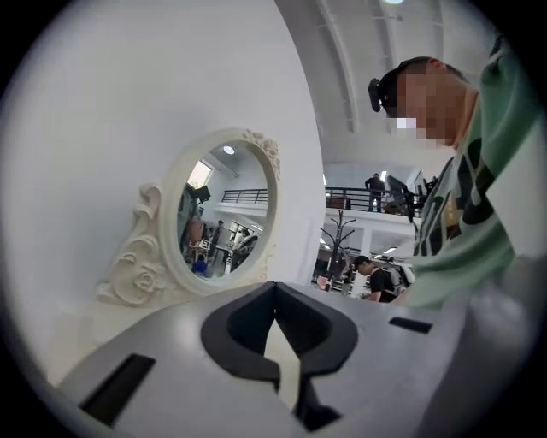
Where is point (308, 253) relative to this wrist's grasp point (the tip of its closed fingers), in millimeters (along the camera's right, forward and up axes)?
(408, 1355, -367)

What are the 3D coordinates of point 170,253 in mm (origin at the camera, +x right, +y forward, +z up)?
(-272, 280, -94)

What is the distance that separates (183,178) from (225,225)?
0.245m

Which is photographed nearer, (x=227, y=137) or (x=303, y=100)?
(x=227, y=137)

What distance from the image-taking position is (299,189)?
0.995 meters

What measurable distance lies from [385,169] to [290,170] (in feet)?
19.724

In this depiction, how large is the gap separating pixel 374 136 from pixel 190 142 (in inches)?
246.48

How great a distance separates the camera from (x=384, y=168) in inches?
166.76

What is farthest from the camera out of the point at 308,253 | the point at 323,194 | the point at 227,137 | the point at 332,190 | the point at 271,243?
the point at 332,190

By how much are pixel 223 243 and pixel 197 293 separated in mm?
209

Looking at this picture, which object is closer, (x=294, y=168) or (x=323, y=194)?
(x=294, y=168)

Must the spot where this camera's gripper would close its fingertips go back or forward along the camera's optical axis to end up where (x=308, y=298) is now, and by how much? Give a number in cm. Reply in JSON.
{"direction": "back", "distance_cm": 3.3}

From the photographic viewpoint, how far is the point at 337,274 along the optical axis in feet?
3.813

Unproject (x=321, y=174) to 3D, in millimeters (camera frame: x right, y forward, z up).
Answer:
(672, 1689, 618)

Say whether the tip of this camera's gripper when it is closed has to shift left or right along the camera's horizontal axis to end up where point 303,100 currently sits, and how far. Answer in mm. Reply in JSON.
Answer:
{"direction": "right", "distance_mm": 280}

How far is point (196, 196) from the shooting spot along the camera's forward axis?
363mm

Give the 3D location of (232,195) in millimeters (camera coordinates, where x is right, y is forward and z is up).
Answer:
(-166, 506, 93)

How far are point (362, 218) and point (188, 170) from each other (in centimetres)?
430.9

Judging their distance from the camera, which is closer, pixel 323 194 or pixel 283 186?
pixel 283 186

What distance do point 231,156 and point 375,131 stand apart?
20.046 feet

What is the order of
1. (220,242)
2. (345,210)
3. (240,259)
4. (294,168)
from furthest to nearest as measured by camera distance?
(345,210), (294,168), (240,259), (220,242)

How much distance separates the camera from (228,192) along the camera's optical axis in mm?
486

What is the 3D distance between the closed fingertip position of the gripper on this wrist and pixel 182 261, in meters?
0.343

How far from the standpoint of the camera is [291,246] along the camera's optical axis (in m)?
0.958

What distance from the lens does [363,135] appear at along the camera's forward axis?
3.972m

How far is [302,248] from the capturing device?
1.210 meters

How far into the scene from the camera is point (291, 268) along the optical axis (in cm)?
102.8
